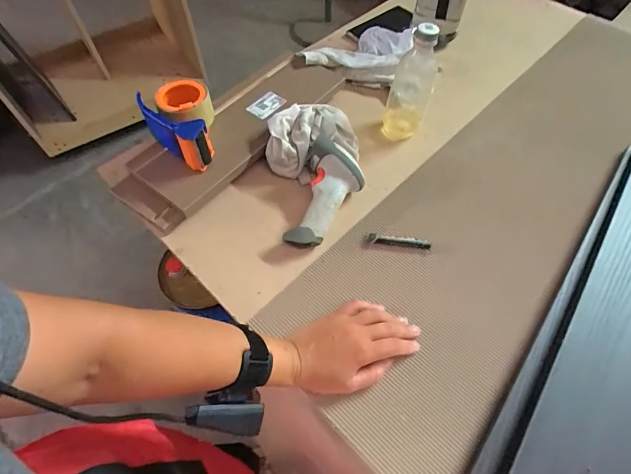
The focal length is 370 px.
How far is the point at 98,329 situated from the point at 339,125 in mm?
445

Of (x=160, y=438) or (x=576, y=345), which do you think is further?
(x=160, y=438)

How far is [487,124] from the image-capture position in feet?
2.155

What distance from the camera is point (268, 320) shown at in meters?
0.466

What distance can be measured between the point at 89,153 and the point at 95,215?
0.350 m

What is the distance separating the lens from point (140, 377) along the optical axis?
292 millimetres

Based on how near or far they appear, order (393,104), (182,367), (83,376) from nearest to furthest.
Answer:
1. (83,376)
2. (182,367)
3. (393,104)

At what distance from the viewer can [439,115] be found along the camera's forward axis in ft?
2.136

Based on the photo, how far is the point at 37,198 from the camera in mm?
1459

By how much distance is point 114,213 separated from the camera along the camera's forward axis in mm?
1432

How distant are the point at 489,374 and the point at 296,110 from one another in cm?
44.1

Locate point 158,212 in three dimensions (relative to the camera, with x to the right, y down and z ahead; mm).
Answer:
(-221, -34, 530)

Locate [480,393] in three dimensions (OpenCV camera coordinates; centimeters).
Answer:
(18.6, 17.5, 42.0)

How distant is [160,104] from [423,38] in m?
0.385

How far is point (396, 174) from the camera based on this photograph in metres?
0.593

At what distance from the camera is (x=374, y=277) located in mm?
506

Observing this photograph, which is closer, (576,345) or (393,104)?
(576,345)

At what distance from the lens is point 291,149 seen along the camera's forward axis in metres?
0.560

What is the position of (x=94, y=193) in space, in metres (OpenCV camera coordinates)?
(-0.837, -0.164, 1.424)

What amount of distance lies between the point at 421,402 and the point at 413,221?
0.243 metres

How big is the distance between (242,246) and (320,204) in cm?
12.3

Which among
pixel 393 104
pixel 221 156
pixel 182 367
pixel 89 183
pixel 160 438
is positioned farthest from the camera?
pixel 89 183

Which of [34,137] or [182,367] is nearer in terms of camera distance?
[182,367]
